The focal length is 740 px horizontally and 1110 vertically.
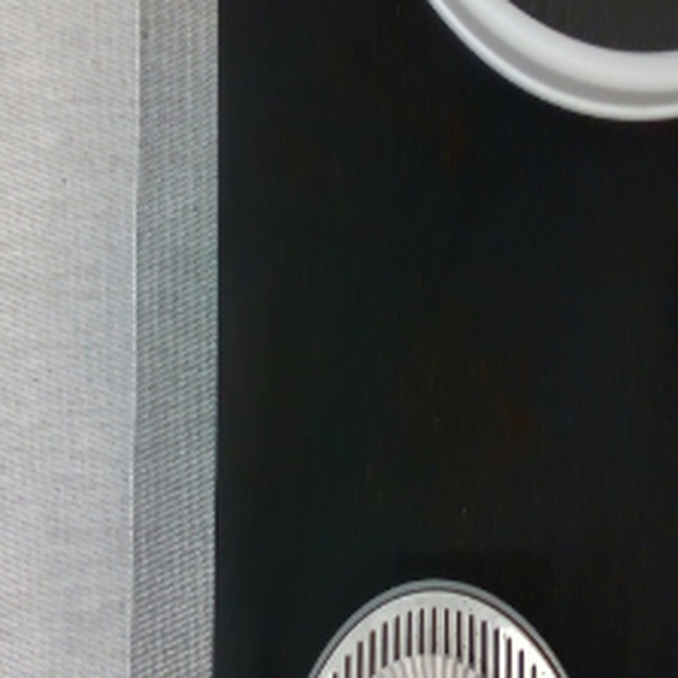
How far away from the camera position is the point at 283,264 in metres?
0.384

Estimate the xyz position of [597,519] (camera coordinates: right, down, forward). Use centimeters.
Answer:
(12.3, 5.9, 37.0)

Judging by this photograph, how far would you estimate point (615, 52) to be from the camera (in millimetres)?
368

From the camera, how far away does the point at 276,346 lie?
382 mm

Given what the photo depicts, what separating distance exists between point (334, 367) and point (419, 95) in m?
0.105

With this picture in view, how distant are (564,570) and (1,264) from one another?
0.998 feet

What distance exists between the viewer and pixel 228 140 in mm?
390

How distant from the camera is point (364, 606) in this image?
0.347m

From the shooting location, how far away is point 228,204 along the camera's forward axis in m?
0.388

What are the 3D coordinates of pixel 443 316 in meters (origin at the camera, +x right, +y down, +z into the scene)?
(0.048, -0.008, 0.380)

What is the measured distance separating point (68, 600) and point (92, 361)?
0.264 ft

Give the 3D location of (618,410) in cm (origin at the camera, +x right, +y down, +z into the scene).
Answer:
(13.4, 2.3, 37.4)

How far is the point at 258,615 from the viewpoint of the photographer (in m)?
0.372

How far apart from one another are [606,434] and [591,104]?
0.360ft

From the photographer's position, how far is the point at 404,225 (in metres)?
0.384

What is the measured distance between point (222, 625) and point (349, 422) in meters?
0.092

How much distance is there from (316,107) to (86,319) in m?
0.140

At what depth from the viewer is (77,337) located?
1.264ft
